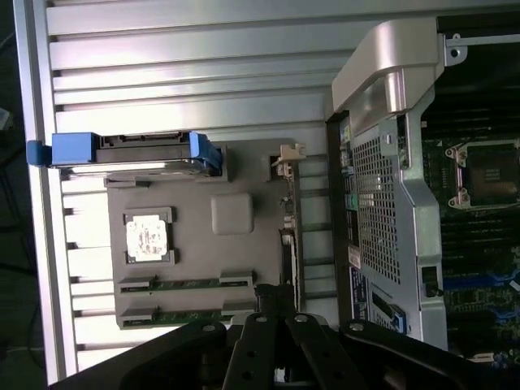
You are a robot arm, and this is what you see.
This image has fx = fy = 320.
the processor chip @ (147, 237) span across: 44 millimeters
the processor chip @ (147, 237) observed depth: 348 millimeters
